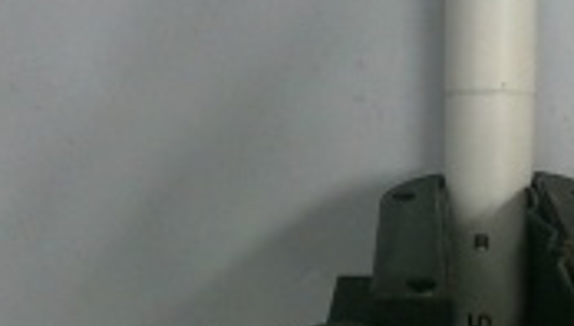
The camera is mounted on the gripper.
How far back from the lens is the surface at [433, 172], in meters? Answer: It's 0.110 meters away.
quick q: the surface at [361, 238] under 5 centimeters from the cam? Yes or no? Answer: no
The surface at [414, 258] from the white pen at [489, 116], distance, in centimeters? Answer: I get 2.1 centimeters.
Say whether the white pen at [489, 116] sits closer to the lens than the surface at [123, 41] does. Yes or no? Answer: yes
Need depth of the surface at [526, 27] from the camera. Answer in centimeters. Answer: Looks like 8.7 centimeters.
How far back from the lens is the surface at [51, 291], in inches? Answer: Roughly 4.9 inches.
